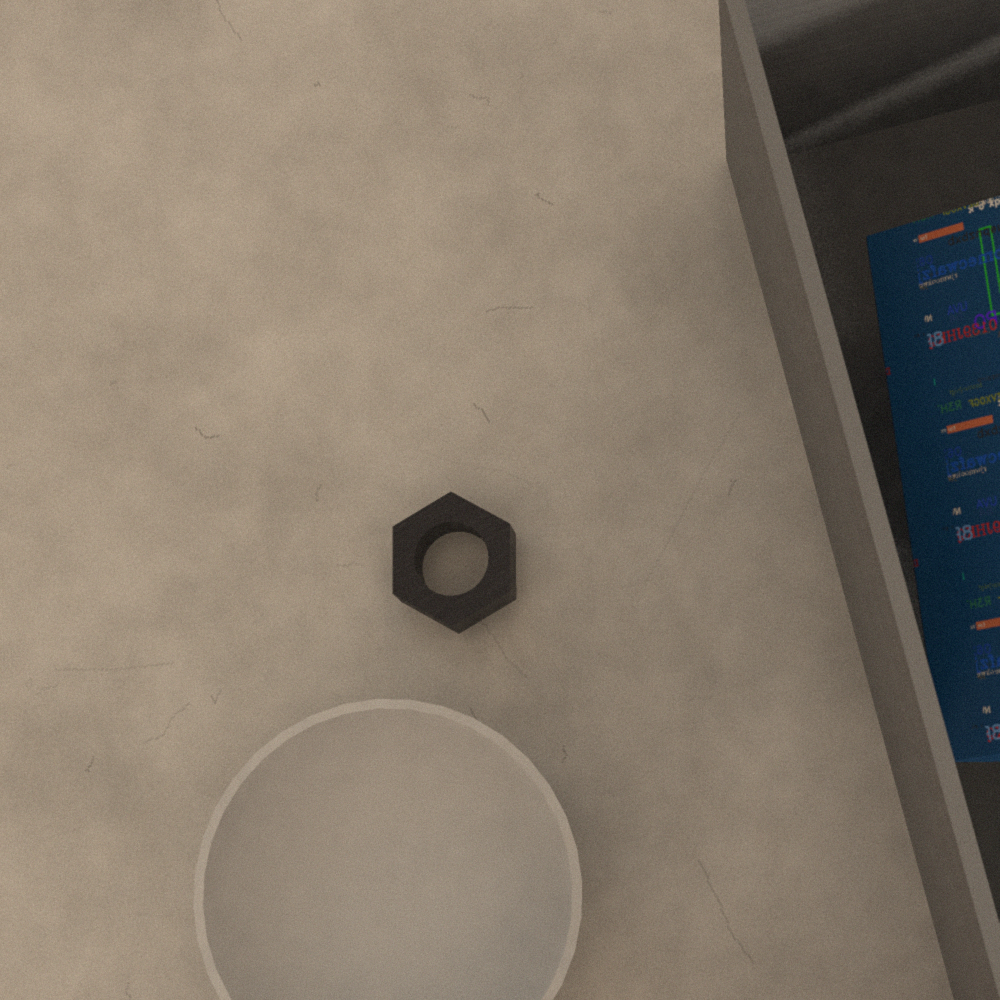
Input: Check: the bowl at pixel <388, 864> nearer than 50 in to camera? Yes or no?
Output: Yes.
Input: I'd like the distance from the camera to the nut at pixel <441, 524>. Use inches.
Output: 32.5 in.
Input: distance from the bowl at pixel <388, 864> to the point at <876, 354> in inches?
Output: 9.1 in.
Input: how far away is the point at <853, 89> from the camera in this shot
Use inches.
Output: 31.6 in.
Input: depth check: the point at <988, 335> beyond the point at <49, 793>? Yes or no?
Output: No.
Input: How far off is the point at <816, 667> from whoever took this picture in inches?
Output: 32.4 in.
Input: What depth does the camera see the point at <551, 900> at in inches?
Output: 31.4 in.
